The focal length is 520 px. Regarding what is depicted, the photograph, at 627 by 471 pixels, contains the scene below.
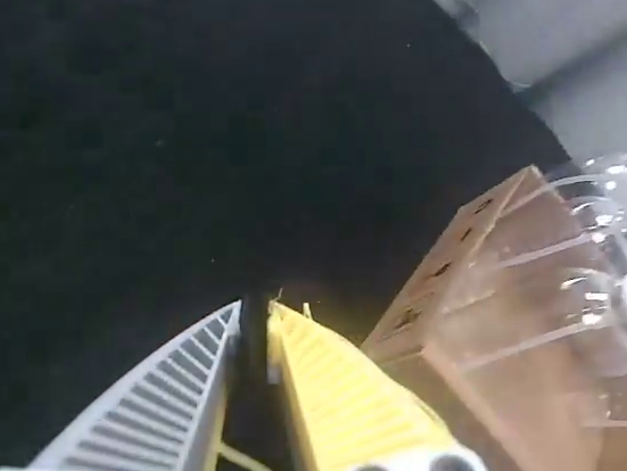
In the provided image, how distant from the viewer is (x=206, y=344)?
113mm

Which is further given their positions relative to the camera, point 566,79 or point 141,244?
point 566,79

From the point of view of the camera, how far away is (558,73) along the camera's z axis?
1.887 feet

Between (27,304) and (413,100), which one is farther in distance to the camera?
(413,100)

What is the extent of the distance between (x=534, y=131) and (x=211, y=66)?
0.880 ft

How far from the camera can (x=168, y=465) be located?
8.1 cm

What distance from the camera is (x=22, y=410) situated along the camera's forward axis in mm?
153

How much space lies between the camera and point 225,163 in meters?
0.23

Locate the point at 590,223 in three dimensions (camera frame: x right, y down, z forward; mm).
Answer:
(113, -5, 213)

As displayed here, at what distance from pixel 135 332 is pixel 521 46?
0.55 m

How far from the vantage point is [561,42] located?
0.56 metres

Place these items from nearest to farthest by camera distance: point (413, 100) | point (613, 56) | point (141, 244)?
point (141, 244) < point (413, 100) < point (613, 56)

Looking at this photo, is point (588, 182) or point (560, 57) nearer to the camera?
point (588, 182)

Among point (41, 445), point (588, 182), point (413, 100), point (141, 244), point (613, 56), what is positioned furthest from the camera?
point (613, 56)

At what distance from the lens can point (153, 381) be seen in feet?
0.32

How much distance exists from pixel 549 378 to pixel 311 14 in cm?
25.3

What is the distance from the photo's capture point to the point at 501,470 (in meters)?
0.19

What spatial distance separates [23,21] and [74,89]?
3.5 cm

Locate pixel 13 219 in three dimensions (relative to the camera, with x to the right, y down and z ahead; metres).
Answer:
(-0.101, -0.006, 0.173)

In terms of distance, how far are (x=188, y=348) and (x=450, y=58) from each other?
33.4 centimetres

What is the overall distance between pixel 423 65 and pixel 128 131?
0.22 meters

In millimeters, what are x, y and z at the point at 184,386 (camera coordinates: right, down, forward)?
(-25, 29, 99)

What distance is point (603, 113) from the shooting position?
56.3cm
